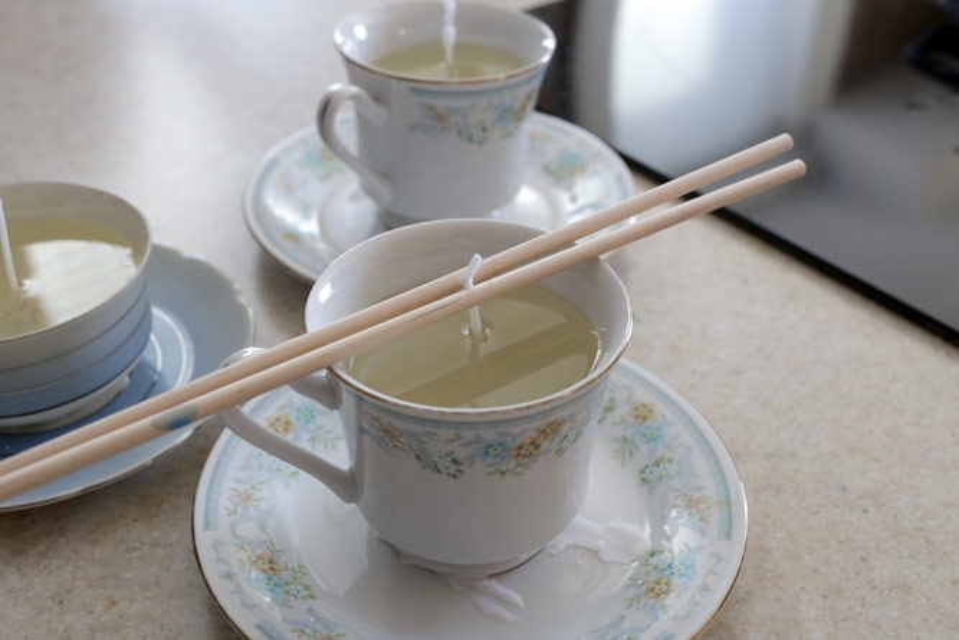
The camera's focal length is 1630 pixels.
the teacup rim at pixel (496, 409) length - 7.8 cm
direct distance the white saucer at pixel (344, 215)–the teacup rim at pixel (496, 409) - 22.5 cm
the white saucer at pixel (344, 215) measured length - 14.5 cm
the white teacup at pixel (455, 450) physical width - 9.2 cm
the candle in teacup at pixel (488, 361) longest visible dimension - 6.6 cm
